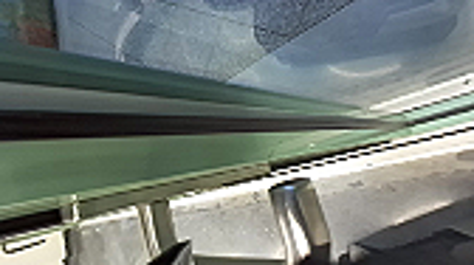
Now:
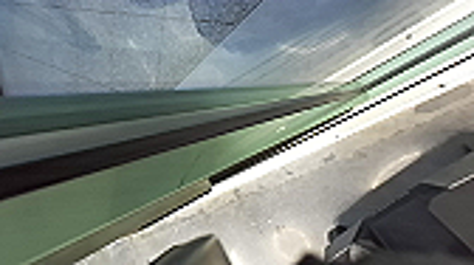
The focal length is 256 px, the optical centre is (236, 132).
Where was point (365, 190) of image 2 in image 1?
[387, 223]
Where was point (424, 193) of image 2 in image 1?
[449, 238]
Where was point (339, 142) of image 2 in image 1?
[370, 171]
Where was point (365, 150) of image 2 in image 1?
[395, 185]
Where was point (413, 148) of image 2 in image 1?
[447, 193]
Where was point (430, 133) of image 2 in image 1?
[468, 183]
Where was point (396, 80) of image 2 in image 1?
[443, 122]
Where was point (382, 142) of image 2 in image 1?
[415, 180]
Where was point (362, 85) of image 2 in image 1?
[408, 120]
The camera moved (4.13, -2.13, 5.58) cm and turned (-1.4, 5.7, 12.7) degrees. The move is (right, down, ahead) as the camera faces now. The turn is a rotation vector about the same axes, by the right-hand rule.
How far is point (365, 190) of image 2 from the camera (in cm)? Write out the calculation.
In image 1: (387, 223)
Lens distortion: small
Corrected for the turn = (387, 223) rotated by (1.4, -5.7, -12.7) degrees = (368, 181)
Parallax in y = 181 − 190 = -9 px, too small to triangulate
Depth by eye ≈ 102.1 cm
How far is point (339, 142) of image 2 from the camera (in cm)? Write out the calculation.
In image 1: (370, 171)
Lens distortion: small
Corrected for the turn = (370, 171) rotated by (1.4, -5.7, -12.7) degrees = (343, 137)
Parallax in y = 137 − 142 = -5 px, too small to triangulate
Depth by eye ≈ 104.8 cm
